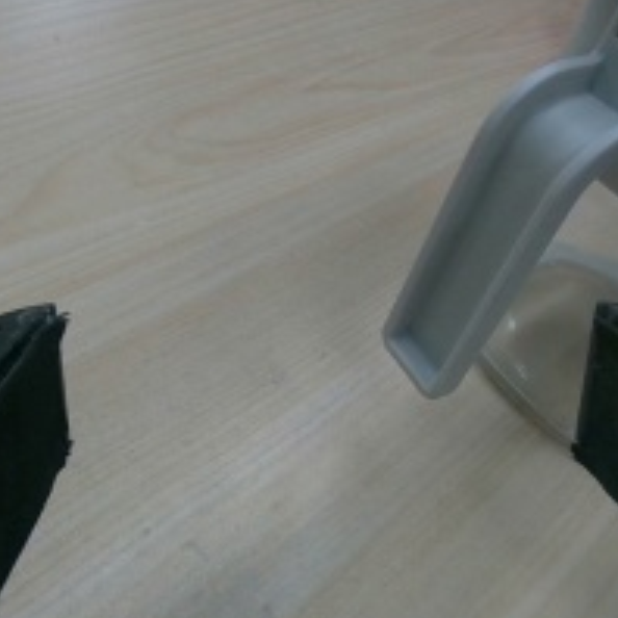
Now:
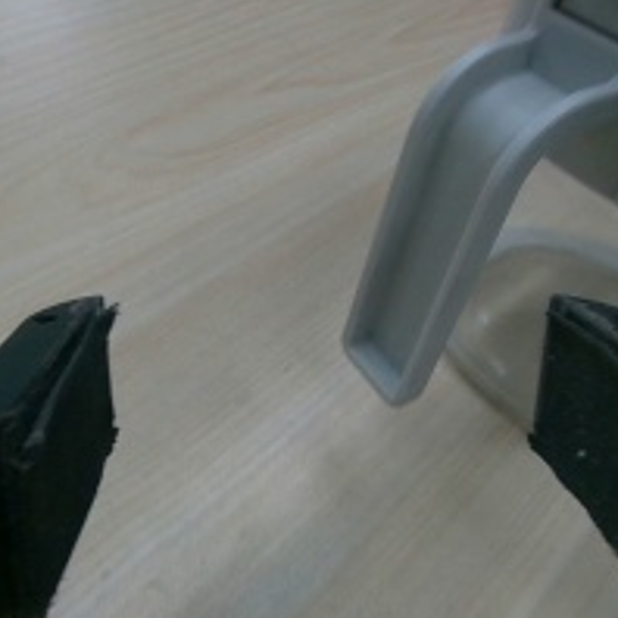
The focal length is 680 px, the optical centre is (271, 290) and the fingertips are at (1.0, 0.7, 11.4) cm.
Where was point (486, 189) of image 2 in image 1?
[544, 200]
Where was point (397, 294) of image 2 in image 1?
[443, 291]
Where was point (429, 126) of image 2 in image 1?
[493, 137]
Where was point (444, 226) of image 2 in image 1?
[497, 229]
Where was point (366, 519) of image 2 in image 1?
[392, 503]
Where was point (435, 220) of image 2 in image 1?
[488, 222]
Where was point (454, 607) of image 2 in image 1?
[471, 590]
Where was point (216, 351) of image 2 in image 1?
[256, 333]
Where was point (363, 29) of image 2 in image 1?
[407, 39]
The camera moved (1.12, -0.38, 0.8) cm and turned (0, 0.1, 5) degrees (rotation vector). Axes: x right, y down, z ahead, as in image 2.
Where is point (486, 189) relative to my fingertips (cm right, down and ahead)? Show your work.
Same point in image 1: (544, 200)
Lens distortion: small
Without the rotation = (544, 200) rotated by (0, -0.1, -5) degrees = (534, 177)
Shift in x = 534 - 486 = 48 px
Pixels from centre = 534 - 271 = 263 px
Depth = (focal length * move right - pixels from centre * move ahead) / shift = (680 * 1.12 - 263 * 0.8) / 48 = (761.6 - 210.4) / 48 = 551.2 / 48 = 11.5 cm
Right of the camera = (x - centre x) * depth / focal length = (486 - 271) * 11.5 / 680 = 3.6 cm
Down from the camera = (y - centre y) * depth / focal length = (189 - 290) * 11.5 / 680 = -1.7 cm
From the fingertips = (right, down, depth) - fingertips = (3.6, -1.7, 11.5) - (1.0, 0.7, 11.4) = (2.6, -2.4, 0.1) cm
Would closing now pinch that exact spot? no
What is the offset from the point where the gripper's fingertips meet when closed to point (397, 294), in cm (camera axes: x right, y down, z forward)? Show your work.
Same point in image 1: (443, 291)
Lens distortion: small
Without the rotation = (443, 291) rotated by (0, -0.1, -5) degrees = (441, 276)
Shift in x = 441 - 397 = 44 px
Pixels from centre = 441 - 271 = 170 px
Depth = (focal length * move right - pixels from centre * move ahead) / shift = (680 * 1.12 - 170 * 0.8) / 44 = (761.6 - 136) / 44 = 625.6 / 44 = 14.2 cm
Right of the camera = (x - centre x) * depth / focal length = (397 - 271) * 14.2 / 680 = 2.6 cm
Down from the camera = (y - centre y) * depth / focal length = (294 - 290) * 14.2 / 680 = 0.1 cm
From the fingertips = (right, down, depth) - fingertips = (2.6, 0.1, 14.2) - (1.0, 0.7, 11.4) = (1.6, -0.6, 2.8) cm
Would closing now pinch that exact spot? no
